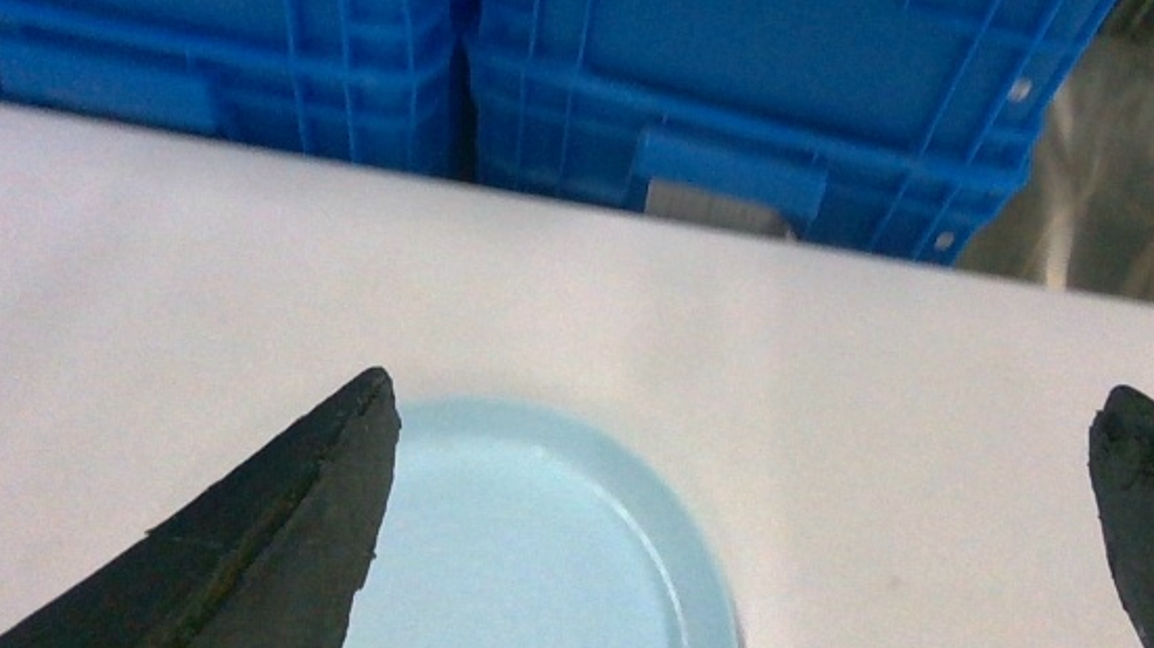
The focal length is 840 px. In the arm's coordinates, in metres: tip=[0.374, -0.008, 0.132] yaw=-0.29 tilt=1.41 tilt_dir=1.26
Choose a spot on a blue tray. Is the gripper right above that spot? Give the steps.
Blue tray: pixel (517, 569)
Going straight down, the gripper lands: below the image
Gap right in the image ~ -0.025 m
Gap up in the image ~ 0.083 m
Image right, in the arm's axes = (cos(yaw), sin(yaw)) = (cos(-0.29), sin(-0.29)) = (0.958, -0.286)
Image up, in the arm's axes = (-sin(yaw), cos(yaw)) = (0.286, 0.958)
Move = gap right * image right + gap up * image up = -0.025 * (0.958, -0.286) + 0.083 * (0.286, 0.958) = (0.000, 0.087) m
Target = tip + move = (0.374, -0.008) + (0.000, 0.087) = (0.374, 0.079) m
Length of the move = sqrt(0.000**2 + 0.087**2) = 0.087 m
Lined up (within 0.02 m)? 0.087 >= 0.02, so no
